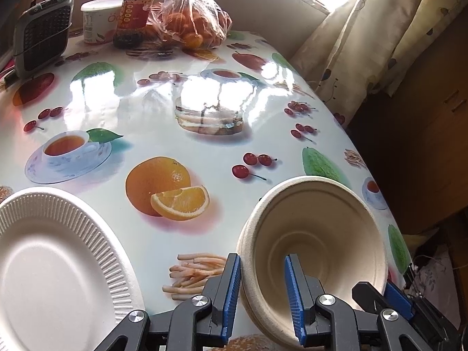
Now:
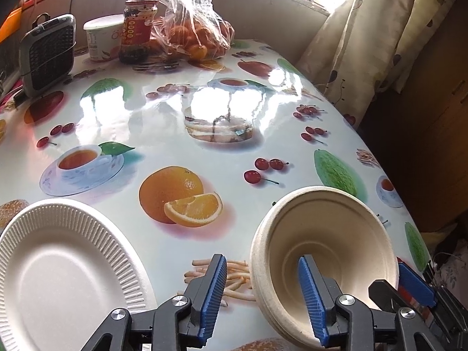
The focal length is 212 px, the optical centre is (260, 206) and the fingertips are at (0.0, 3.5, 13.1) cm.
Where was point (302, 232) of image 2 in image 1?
[292, 222]
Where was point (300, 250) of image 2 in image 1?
[288, 241]
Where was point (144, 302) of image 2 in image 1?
[130, 297]
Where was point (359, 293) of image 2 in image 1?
[344, 291]
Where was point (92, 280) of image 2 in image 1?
[77, 274]
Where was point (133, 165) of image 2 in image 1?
[121, 154]
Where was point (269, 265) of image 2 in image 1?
[254, 259]
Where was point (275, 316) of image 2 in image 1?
[257, 313]
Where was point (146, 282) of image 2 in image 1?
[132, 277]
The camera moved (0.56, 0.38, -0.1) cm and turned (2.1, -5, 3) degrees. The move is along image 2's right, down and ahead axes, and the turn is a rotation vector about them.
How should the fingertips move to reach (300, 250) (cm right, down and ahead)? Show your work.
Match in image 1: (288, 241)
Lens distortion: small
Without the rotation = (288, 241) rotated by (-2.1, 5, -3) degrees = (309, 248)
Disparity in x = 309 - 300 = 9 px, too small to triangulate
Depth ≈ 18.5 cm
Right of the camera ≈ 3.5 cm
Down from the camera ≈ 4.0 cm
Offset = (right, down, depth) - fingertips = (3.5, 4.0, 18.5) - (0.0, 3.5, 13.1) = (3.5, 0.5, 5.4) cm
Would the fingertips close on that exact spot? no
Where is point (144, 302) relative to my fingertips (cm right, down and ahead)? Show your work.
Match in image 1: (130, 297)
Lens distortion: too large to triangulate
Depth ≈ 11.4 cm
Right of the camera ≈ -7.7 cm
Down from the camera ≈ 6.3 cm
Offset = (right, down, depth) - fingertips = (-7.7, 6.3, 11.4) - (0.0, 3.5, 13.1) = (-7.7, 2.8, -1.7) cm
Would the fingertips close on that exact spot? no
